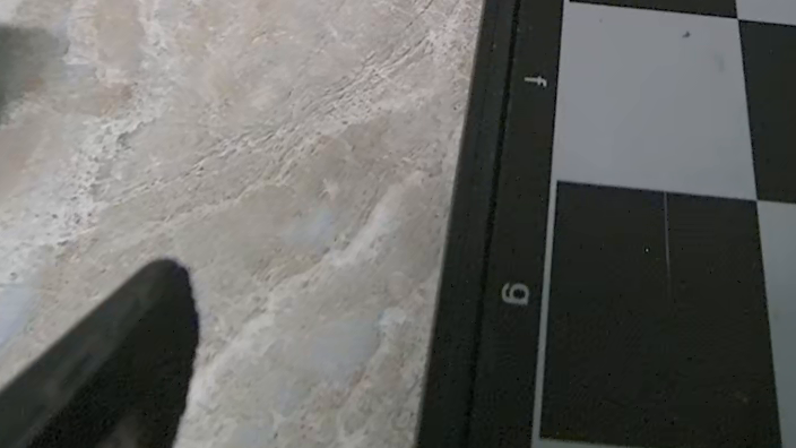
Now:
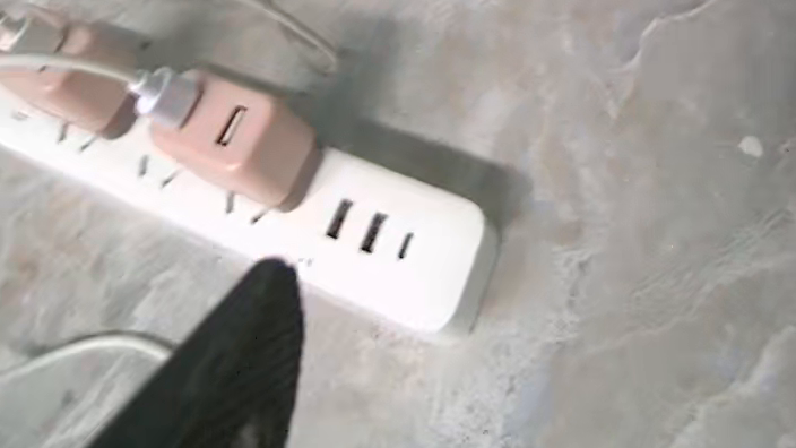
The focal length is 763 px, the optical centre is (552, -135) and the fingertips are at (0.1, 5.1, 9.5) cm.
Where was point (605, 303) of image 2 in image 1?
[150, 181]
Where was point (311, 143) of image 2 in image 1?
out of view
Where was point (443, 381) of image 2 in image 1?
out of view
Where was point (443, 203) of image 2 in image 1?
out of view
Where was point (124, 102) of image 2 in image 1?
out of view
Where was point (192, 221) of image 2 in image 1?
out of view
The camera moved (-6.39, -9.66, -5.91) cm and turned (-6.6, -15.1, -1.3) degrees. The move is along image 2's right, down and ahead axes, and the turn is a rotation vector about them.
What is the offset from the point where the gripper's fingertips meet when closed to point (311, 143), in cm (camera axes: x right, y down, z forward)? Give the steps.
Same point in image 1: out of view, so can't triangulate
Depth by eye ≈ 27.6 cm
Right of the camera ≈ -8.8 cm
Down from the camera ≈ 9.4 cm
From the fingertips = (right, down, depth) − fingertips = (-8.8, 9.4, 27.6) − (0.1, 5.1, 9.5) = (-8.9, 4.3, 18.1) cm
Between the fingers? no
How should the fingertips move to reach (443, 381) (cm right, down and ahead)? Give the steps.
Same point in image 1: out of view, so can't triangulate
Depth by eye ≈ 26.1 cm
Right of the camera ≈ -3.8 cm
Down from the camera ≈ 16.5 cm
From the fingertips = (right, down, depth) − fingertips = (-3.8, 16.5, 26.1) − (0.1, 5.1, 9.5) = (-3.9, 11.4, 16.6) cm
Between the fingers? no
